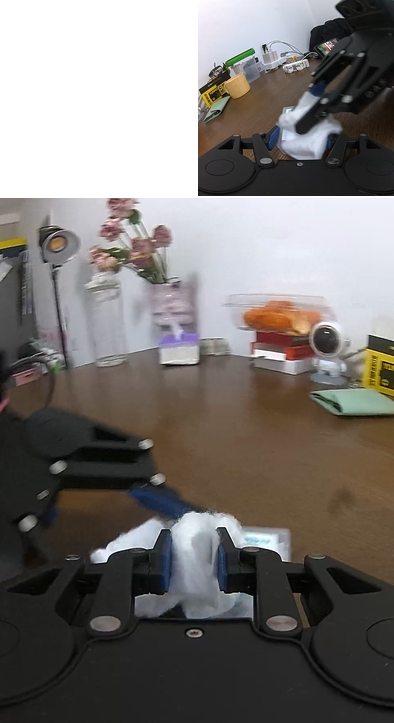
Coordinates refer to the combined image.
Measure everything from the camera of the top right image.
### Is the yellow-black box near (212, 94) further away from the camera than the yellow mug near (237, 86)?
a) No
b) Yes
b) Yes

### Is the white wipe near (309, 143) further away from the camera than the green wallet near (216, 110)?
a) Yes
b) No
b) No

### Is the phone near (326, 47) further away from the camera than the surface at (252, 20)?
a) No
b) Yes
a) No

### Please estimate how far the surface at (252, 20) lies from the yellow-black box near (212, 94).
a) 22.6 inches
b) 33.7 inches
a) 22.6 inches

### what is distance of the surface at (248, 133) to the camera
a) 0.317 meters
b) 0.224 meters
b) 0.224 meters

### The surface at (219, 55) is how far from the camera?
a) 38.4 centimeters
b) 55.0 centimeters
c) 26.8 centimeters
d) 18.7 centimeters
b) 55.0 centimeters

